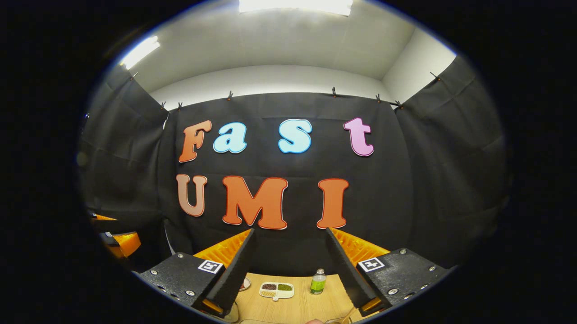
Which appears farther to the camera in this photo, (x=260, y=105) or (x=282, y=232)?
(x=260, y=105)

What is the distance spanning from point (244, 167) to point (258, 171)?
0.271ft

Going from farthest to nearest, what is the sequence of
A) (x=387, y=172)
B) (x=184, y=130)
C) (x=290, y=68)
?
(x=290, y=68) → (x=184, y=130) → (x=387, y=172)

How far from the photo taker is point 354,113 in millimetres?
872

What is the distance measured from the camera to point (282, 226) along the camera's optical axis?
26.43 inches

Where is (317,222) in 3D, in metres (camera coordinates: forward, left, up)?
(0.671, -0.143, -0.328)

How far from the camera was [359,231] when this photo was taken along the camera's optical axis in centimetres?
63.9

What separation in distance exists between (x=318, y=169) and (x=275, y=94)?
0.68m

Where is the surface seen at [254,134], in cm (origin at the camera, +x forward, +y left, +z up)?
(82.0, 20.3, 20.2)

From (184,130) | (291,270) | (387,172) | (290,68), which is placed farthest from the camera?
(290,68)

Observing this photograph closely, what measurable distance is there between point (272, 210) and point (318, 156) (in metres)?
0.41

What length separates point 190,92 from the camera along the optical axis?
5.680 feet

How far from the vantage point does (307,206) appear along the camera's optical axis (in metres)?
0.69

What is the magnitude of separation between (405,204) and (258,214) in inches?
34.59

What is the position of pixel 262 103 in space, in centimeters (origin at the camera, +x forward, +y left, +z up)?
(89.7, 18.6, 47.6)

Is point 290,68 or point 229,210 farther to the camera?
point 290,68

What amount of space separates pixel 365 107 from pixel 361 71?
191.7 centimetres

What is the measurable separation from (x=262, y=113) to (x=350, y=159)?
2.082 feet

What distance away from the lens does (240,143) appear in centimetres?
79.6

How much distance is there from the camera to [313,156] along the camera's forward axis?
2.517ft

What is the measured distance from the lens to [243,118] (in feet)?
2.83

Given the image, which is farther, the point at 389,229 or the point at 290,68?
the point at 290,68

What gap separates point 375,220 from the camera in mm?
647
